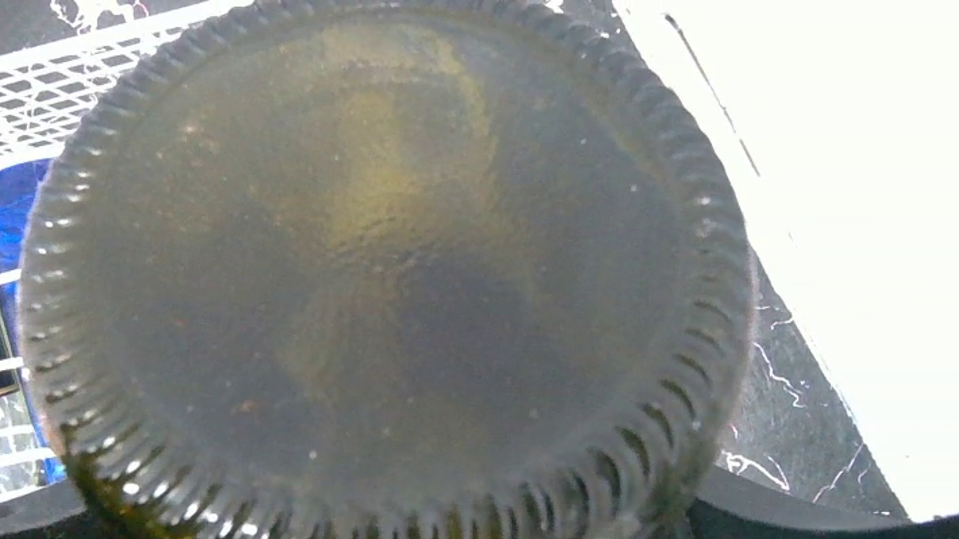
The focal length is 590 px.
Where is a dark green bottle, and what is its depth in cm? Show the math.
Pixel: (389, 280)
Endpoints: (22, 323), (748, 323)
Span in the image = 748 − 22 = 726 px
Real span ≈ 8.7 cm
Distance = focal length × real span ÷ span in the image = 590 × 8.7 ÷ 726 = 7.1 cm
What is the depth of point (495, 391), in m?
0.072
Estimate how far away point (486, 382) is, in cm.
7.2
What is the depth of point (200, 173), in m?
0.077
